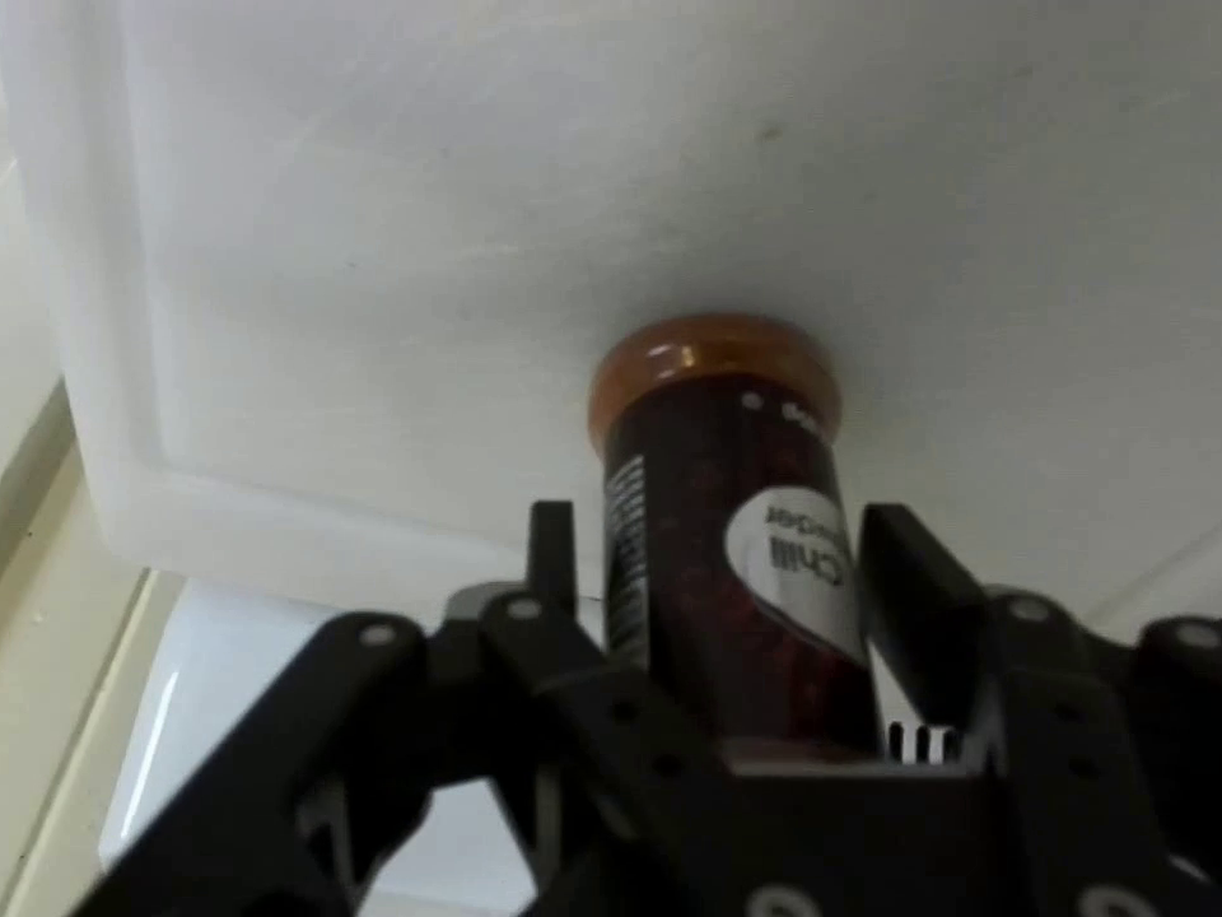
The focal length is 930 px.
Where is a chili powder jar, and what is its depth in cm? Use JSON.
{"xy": [722, 547], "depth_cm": 15.1}
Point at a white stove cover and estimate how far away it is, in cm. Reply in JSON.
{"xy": [385, 358], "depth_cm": 19.6}
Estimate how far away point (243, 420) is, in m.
0.215
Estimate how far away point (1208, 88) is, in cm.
13.9
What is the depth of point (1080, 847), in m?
0.075
